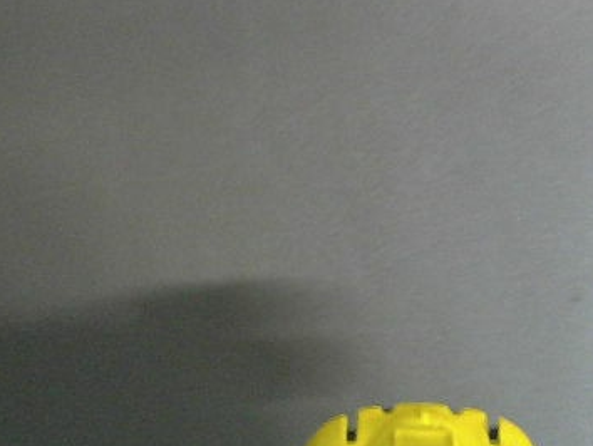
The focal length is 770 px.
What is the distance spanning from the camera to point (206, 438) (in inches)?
7.93

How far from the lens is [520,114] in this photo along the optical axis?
0.186 metres

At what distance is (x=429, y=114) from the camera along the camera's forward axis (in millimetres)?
187

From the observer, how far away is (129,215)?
0.194 m

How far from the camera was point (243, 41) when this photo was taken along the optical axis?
0.613ft

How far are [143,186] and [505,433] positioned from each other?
10.7 centimetres

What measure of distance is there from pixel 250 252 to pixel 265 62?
0.151 ft

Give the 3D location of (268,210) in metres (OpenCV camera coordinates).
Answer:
(-0.007, -0.003, 0.192)

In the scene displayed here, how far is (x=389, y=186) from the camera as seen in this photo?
7.48 inches

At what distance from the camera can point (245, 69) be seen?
0.188 m

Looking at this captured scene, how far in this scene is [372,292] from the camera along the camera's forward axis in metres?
0.194

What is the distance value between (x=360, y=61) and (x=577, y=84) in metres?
0.052

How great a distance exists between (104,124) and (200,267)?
0.135 feet

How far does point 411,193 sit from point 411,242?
12 mm

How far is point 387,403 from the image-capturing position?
0.650 ft

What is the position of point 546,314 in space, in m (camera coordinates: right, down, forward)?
(0.064, 0.023, 0.192)

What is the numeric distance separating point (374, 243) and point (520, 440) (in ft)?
0.241

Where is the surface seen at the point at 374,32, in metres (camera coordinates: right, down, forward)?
(0.019, -0.045, 0.185)
